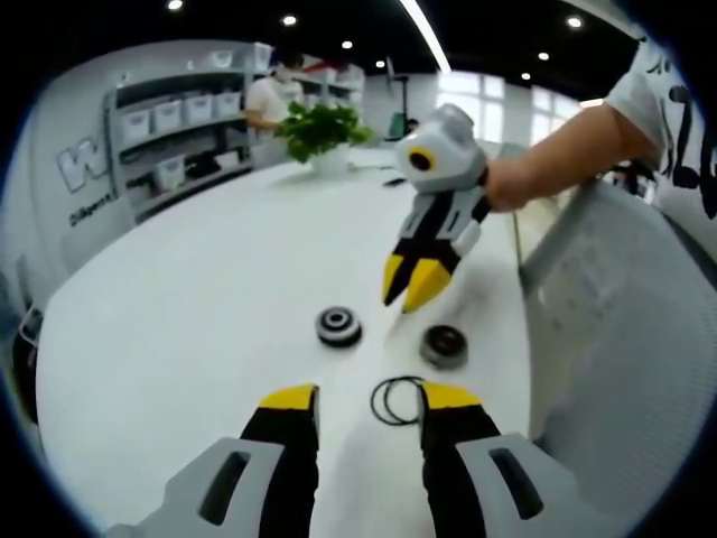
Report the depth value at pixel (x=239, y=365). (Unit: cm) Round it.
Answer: 19 cm.
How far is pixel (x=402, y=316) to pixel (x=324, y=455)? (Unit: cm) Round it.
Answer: 16 cm.
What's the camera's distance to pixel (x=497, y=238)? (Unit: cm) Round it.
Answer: 40 cm.
